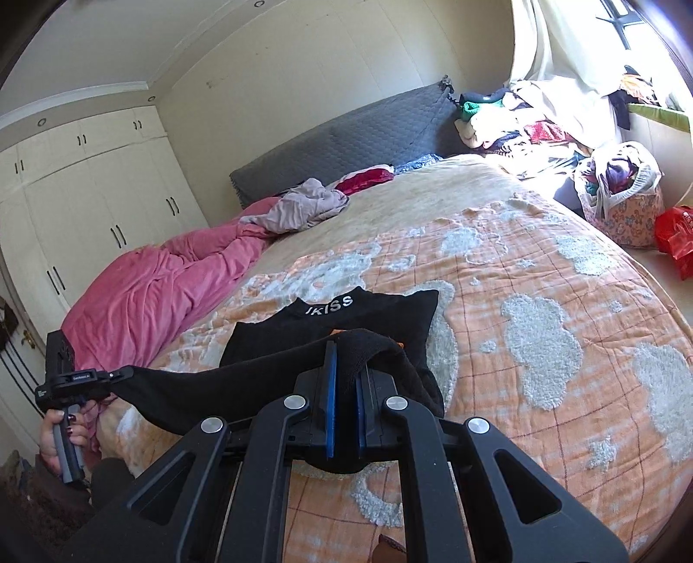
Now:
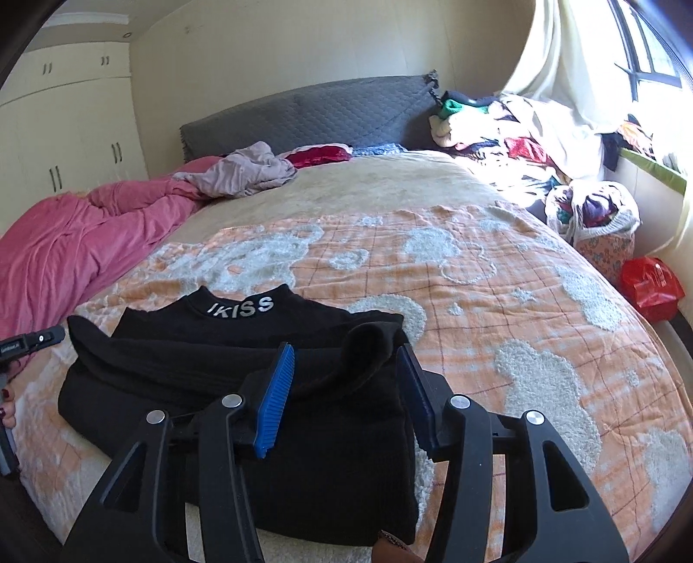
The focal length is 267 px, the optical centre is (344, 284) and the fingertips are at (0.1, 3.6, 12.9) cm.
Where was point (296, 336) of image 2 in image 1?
[370, 314]
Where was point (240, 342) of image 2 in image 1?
[335, 325]
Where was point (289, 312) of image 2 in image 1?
[364, 303]
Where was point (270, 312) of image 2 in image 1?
[351, 305]
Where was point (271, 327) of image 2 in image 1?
[353, 313]
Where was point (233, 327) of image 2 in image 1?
[327, 319]
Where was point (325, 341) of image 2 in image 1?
[389, 313]
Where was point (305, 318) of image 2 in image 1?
[375, 304]
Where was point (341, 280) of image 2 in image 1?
[397, 278]
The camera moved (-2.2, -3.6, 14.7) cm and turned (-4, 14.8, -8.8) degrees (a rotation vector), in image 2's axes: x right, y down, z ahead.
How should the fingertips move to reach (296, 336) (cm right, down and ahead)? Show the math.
Same point in image 1: (370, 314)
Lens distortion: small
With the camera's turn undone = (370, 314) rotated by (4, -14.8, 8.8) degrees = (297, 294)
Disparity in y = 294 - 336 = -42 px
Pixels from centre = 294 - 284 = 10 px
Depth = (focal length · move down - pixels from centre · move ahead) / disparity = (267 · (-3.6) - 10 · 14.7) / (-42) = (-961.2 - 147) / (-42) = -1108.2 / (-42) = 26.4 cm
Right of the camera ≈ -4.8 cm
Down from the camera ≈ 5.3 cm
From the fingertips = (right, down, depth) - fingertips = (-4.8, 5.3, 26.4) - (0.1, 3.6, 12.9) = (-4.9, 1.7, 13.5) cm
Would the fingertips close on that exact spot? no
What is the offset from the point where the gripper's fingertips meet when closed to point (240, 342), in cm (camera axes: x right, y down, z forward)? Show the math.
Same point in image 1: (335, 325)
Lens distortion: too large to triangulate
Depth ≈ 26.2 cm
Right of the camera ≈ -11.0 cm
Down from the camera ≈ 6.1 cm
From the fingertips = (right, down, depth) - fingertips = (-11.0, 6.1, 26.2) - (0.1, 3.6, 12.9) = (-11.1, 2.5, 13.3) cm
Would the fingertips close on that exact spot? no
